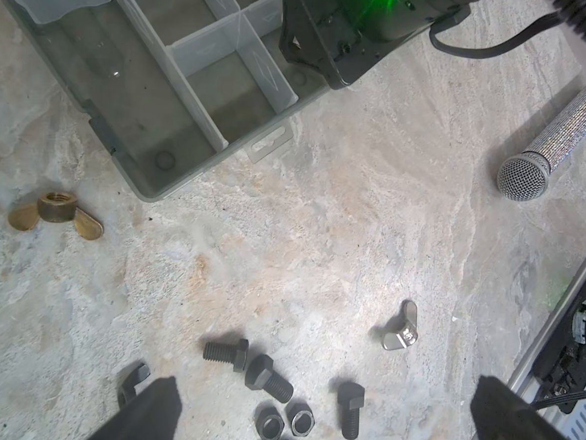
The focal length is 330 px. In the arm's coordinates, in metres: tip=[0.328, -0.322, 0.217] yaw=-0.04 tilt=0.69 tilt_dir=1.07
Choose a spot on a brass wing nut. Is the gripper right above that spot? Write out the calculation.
Brass wing nut: at (54, 208)
Where the gripper would land: (238, 302)
Offset right in the image ≈ -0.128 m
Offset up in the image ≈ 0.068 m
Image right, in the arm's axes = (cos(yaw), sin(yaw)) = (cos(-0.04), sin(-0.04)) = (0.999, -0.040)
Image up, in the arm's axes = (-sin(yaw), cos(yaw)) = (0.040, 0.999)
Move = offset right × image right + offset up × image up = -0.128 × (0.999, -0.040) + 0.068 × (0.040, 0.999) = (-0.125, 0.073) m
Target = tip + move = (0.328, -0.322) + (-0.125, 0.073) = (0.203, -0.249) m
Distance to move = √((-0.125)² + 0.073²) = 0.145 m
Lined up (within 0.02 m)? 0.145 ≥ 0.02, so no
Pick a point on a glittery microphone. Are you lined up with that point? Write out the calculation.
Glittery microphone: at (526, 178)
Where the gripper would land: (238, 302)
Offset right in the image ≈ 0.305 m
Offset up in the image ≈ 0.115 m
Image right, in the arm's axes = (cos(yaw), sin(yaw)) = (cos(-0.04), sin(-0.04)) = (0.999, -0.040)
Image up, in the arm's axes = (-sin(yaw), cos(yaw)) = (0.040, 0.999)
Move = offset right × image right + offset up × image up = 0.305 × (0.999, -0.040) + 0.115 × (0.040, 0.999) = (0.309, 0.103) m
Target = tip + move = (0.328, -0.322) + (0.309, 0.103) = (0.637, -0.219) m
Distance to move = √(0.309² + 0.103²) = 0.326 m
Lined up (within 0.02 m)? 0.326 ≥ 0.02, so no
